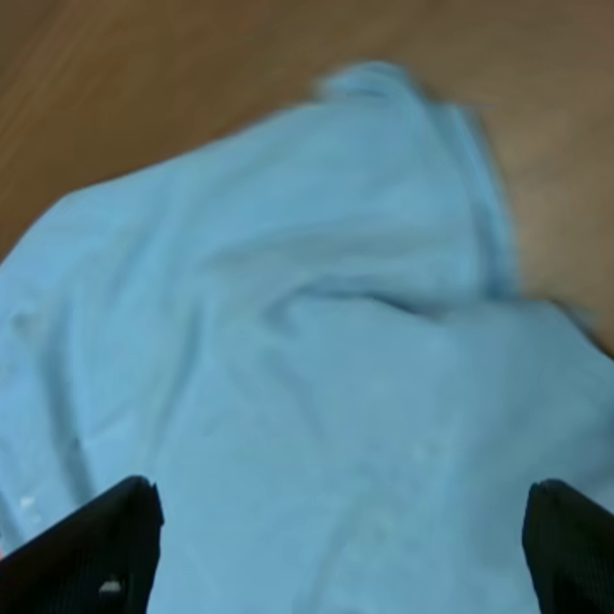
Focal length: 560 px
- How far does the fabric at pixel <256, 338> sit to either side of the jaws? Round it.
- left: 2 in
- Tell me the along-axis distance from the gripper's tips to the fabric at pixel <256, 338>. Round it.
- approx. 7 in
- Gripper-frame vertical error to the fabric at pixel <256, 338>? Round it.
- down: 3 in
